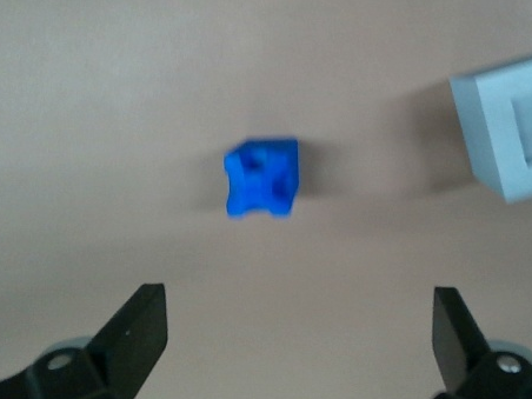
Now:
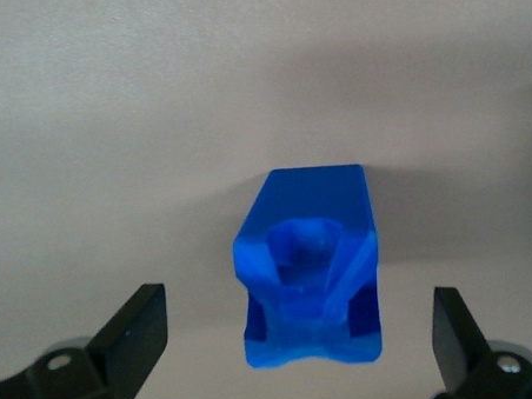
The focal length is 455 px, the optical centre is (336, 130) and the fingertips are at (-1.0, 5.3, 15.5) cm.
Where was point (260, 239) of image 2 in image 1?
[236, 155]
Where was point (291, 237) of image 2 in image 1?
[250, 157]
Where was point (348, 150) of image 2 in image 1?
[289, 127]
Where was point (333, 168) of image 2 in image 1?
[280, 139]
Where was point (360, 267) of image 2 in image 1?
[278, 168]
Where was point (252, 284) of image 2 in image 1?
[231, 173]
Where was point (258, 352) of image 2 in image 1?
[233, 204]
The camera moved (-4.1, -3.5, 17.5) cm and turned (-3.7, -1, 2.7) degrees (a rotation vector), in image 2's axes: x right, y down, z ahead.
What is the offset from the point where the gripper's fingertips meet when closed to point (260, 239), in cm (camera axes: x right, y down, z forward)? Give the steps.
In image 1: (236, 155)
Lens distortion: small
Corrected for the turn = (236, 155) rotated by (3.7, 1, -2.7) degrees = (245, 130)
Disparity in y = 130 - 239 = -109 px
Pixels from centre = 130 - 130 = 0 px
Depth = (focal length × move down - pixels from centre × move ahead) / disparity = (455 × (-3.5) - 0 × 17.5) / (-109) = (-1592.5 - 0) / (-109) = -1592.5 / (-109) = 14.6 cm
Right of the camera = (x - centre x) × depth / focal length = (260 - 336) × 14.6 / 455 = -2.4 cm
Down from the camera = (y - centre y) × depth / focal length = (239 - 130) × 14.6 / 455 = 3.5 cm
From the fingertips = (right, down, depth) - fingertips = (-2.4, 3.5, 14.6) - (-1.0, 5.3, 15.5) = (-1.4, -1.8, -0.9) cm
Between the fingers? no
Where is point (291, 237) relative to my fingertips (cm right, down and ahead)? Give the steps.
In image 1: (250, 157)
Lens distortion: small
Corrected for the turn = (250, 157) rotated by (3.7, 1, -2.7) degrees = (259, 131)
Disparity in y = 131 - 237 = -106 px
Pixels from centre = 131 - 130 = 1 px
Depth = (focal length × move down - pixels from centre × move ahead) / disparity = (455 × (-3.5) - 1 × 17.5) / (-106) = (-1592.5 - 17.5) / (-106) = -1610 / (-106) = 15.2 cm
Right of the camera = (x - centre x) × depth / focal length = (291 - 336) × 15.2 / 455 = -1.5 cm
Down from the camera = (y - centre y) × depth / focal length = (237 - 130) × 15.2 / 455 = 3.6 cm
From the fingertips = (right, down, depth) - fingertips = (-1.5, 3.6, 15.2) - (-1.0, 5.3, 15.5) = (-0.5, -1.7, -0.3) cm
Between the fingers? maybe
